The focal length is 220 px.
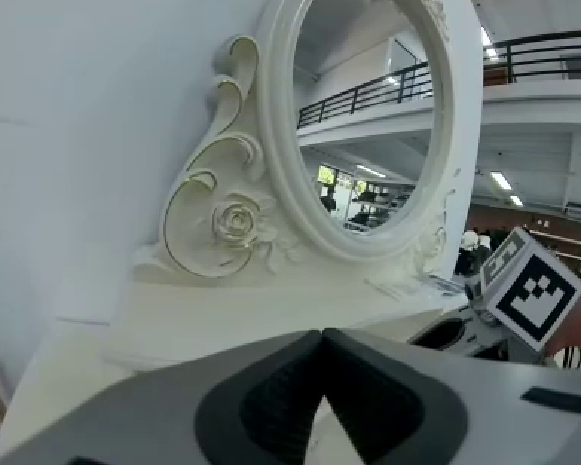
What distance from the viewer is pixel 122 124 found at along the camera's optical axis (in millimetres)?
231

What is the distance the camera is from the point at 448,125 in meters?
0.456

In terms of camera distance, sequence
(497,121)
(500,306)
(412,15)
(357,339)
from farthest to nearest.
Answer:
(497,121), (412,15), (500,306), (357,339)

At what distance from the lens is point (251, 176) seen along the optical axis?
0.282 metres

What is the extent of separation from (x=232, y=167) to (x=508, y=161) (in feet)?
16.835

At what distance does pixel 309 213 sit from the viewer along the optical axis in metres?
0.322

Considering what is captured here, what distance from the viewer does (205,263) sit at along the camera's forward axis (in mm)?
282

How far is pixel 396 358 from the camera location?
2.65 inches

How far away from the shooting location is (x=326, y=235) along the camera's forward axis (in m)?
0.345

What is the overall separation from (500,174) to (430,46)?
4.980m

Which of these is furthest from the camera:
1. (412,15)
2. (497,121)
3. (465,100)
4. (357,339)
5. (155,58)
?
(497,121)

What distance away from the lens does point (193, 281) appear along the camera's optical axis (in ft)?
0.919

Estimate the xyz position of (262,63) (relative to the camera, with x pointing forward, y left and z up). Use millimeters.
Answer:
(235, 41, 209)

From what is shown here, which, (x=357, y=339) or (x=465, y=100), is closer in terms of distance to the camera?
(x=357, y=339)

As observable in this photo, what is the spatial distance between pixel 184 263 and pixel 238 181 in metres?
0.121

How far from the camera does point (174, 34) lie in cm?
21.9

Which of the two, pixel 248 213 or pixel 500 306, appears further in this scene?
pixel 248 213

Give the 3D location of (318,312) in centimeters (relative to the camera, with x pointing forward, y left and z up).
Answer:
(29.1, -3.6, -10.8)

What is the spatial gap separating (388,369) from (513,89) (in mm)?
3489

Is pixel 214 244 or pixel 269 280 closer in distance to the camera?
pixel 214 244

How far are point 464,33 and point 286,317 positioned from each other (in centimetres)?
108.7

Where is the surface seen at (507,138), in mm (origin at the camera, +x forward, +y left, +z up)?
(2217, -3178, 1356)

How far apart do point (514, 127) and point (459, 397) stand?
3.508 metres
